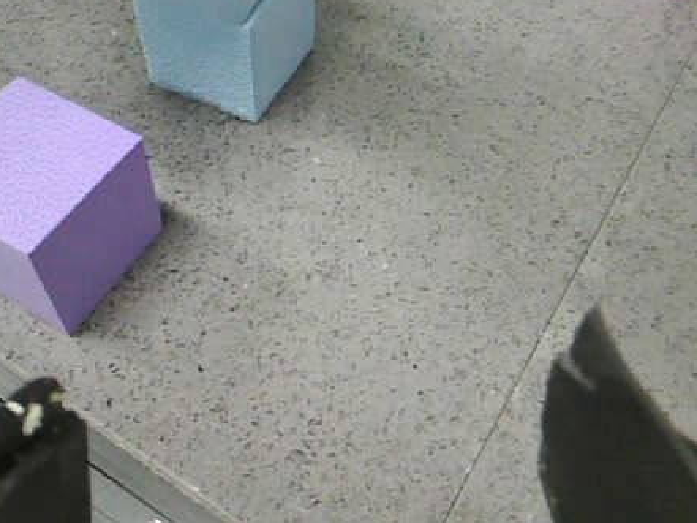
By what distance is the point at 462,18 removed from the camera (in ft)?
1.339

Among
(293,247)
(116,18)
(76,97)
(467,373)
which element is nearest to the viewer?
(467,373)

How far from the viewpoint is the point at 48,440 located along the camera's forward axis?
0.327 feet

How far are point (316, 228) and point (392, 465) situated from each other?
103mm

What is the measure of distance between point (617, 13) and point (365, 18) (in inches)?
5.18

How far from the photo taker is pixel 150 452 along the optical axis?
277mm

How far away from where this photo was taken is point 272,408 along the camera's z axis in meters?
0.288

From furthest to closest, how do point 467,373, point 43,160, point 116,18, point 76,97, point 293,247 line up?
point 116,18
point 76,97
point 293,247
point 467,373
point 43,160

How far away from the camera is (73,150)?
0.271 m

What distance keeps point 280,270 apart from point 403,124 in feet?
0.324

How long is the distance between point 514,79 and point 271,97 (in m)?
0.120

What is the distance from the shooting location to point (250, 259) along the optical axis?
0.321 meters

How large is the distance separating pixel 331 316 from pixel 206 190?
8.3 centimetres

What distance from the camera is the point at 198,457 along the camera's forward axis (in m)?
0.277

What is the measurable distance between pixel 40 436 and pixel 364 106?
293 mm

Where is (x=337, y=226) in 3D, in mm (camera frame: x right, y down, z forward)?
(-5, -15, 333)

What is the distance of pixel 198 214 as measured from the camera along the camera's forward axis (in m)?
0.332

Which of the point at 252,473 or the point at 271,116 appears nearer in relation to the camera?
the point at 252,473

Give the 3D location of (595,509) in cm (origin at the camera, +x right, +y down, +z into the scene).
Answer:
(3.0, 3.0, 10.1)

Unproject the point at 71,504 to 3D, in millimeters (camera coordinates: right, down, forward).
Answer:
(-39, 34, 109)

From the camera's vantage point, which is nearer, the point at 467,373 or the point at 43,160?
the point at 43,160

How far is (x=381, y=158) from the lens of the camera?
35.4 cm
